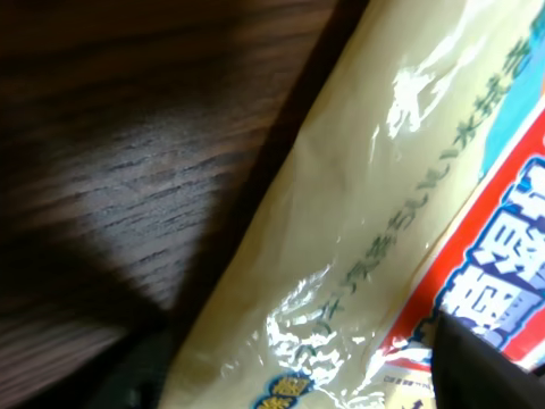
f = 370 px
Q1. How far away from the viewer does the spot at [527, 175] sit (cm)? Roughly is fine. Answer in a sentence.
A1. Along the camera's viewing axis, the spot at [527, 175] is 8 centimetres out.

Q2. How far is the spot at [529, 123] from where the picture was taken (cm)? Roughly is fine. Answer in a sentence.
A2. The range from the camera to the spot at [529, 123] is 7 centimetres.

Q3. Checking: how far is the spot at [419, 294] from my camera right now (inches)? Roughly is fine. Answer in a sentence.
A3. In this image, the depth of the spot at [419, 294] is roughly 4 inches.

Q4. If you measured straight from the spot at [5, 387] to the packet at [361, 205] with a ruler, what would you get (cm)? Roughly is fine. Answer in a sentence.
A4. distance from the spot at [5, 387] to the packet at [361, 205] is roughly 9 centimetres

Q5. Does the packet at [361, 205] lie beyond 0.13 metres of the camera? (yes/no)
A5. No.

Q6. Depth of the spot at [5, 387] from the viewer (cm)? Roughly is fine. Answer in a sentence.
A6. Seen from the camera, the spot at [5, 387] lies at a depth of 9 centimetres.

